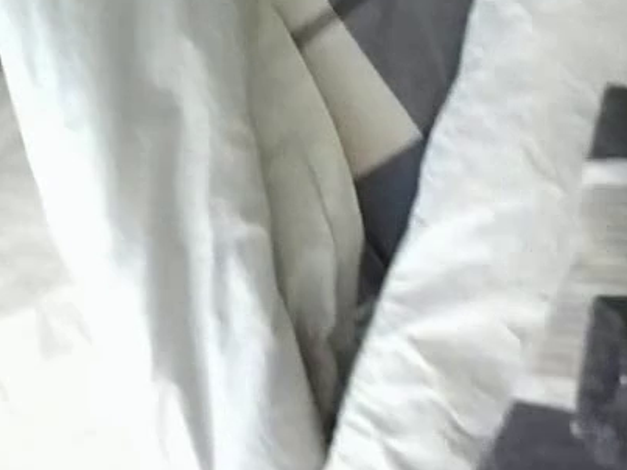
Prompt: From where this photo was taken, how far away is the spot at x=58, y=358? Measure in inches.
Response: 23.7 inches.

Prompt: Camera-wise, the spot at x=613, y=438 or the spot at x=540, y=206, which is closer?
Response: Pretty sure it's the spot at x=613, y=438.

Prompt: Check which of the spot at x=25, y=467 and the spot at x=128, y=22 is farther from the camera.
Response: The spot at x=25, y=467, it's more distant.

